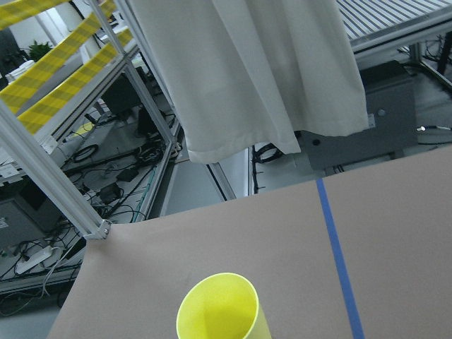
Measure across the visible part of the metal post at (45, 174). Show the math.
Real span ≈ 4.1 cm
Endpoints: (36, 183), (56, 165)
Apparent span = √((56 - 36)² + (183 - 165)²) = 27 px
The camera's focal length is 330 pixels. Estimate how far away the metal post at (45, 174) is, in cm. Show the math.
Depth = focal length × real span / apparent span = 330 × 4.1 / 27 = 50.1 cm
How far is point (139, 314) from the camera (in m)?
0.434
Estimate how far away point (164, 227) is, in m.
0.553
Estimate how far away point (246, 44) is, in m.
0.881
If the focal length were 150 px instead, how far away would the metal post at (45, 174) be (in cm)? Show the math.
Depth = focal length × real span / apparent span = 150 × 4.1 / 27 = 22.8 cm
